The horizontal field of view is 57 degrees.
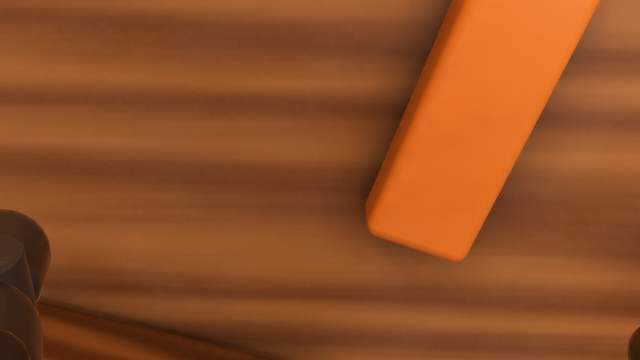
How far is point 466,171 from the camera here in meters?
0.255

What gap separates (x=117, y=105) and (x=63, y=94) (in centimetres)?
2.5

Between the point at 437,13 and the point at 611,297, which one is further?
the point at 611,297

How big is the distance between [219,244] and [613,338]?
0.722ft

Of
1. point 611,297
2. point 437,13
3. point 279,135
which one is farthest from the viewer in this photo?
point 611,297

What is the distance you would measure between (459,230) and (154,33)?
0.163 m

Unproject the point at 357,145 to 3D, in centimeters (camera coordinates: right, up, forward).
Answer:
(1.8, 1.7, 28.4)

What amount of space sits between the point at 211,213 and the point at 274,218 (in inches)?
1.27

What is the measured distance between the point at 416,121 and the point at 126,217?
0.512 ft

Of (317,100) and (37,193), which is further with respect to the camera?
(37,193)

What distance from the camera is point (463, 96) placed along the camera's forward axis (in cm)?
24.2

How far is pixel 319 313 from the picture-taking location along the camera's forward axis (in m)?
0.323

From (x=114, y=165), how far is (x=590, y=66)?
229mm

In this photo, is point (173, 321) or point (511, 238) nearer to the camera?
point (511, 238)

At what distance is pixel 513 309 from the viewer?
318 millimetres

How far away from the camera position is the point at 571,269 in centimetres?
30.7

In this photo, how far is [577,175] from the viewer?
287 mm

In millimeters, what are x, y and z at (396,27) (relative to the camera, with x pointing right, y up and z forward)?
(34, 67, 262)

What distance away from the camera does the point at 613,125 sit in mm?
276

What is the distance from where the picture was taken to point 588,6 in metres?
0.227

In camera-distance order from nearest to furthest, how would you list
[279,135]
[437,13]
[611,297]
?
[437,13] < [279,135] < [611,297]

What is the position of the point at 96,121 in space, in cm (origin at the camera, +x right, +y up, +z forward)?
(-10.7, 2.8, 28.3)

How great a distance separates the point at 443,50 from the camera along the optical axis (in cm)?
23.9
